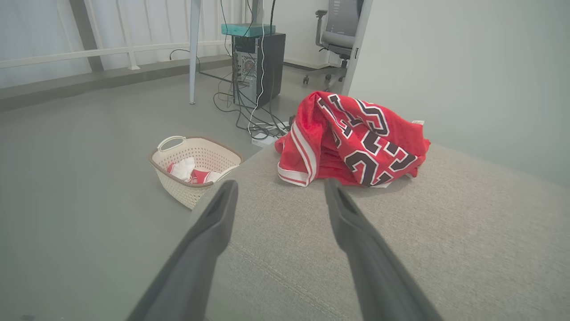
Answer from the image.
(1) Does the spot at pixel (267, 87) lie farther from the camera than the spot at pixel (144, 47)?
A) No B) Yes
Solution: A)
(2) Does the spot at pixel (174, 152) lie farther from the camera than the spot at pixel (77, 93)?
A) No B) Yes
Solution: A)
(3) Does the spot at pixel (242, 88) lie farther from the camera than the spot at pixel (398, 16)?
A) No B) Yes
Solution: B)
